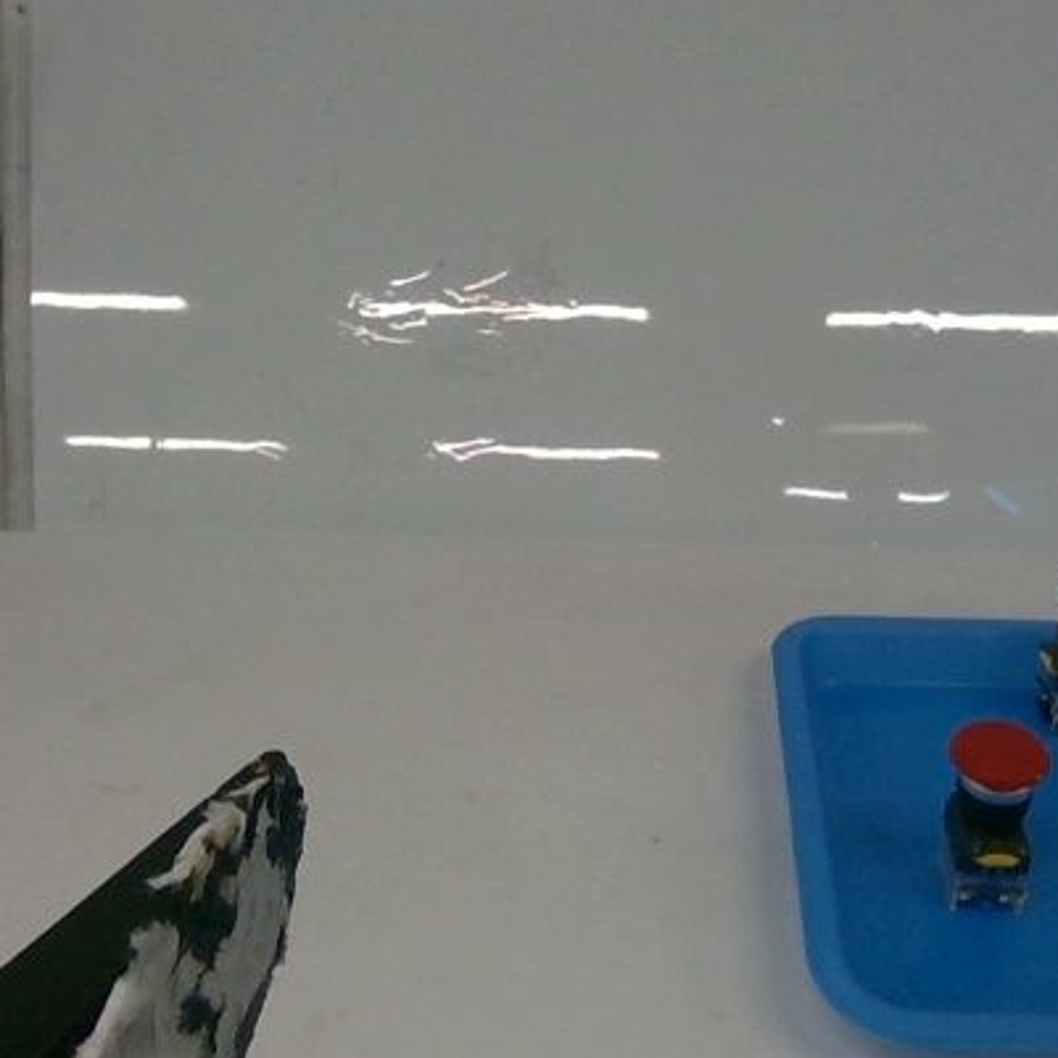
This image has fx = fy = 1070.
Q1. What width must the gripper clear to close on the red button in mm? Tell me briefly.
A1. The red button is approximately 38 mm in width.

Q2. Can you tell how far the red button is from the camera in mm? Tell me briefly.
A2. The camera sees the red button at a depth of 406 mm.

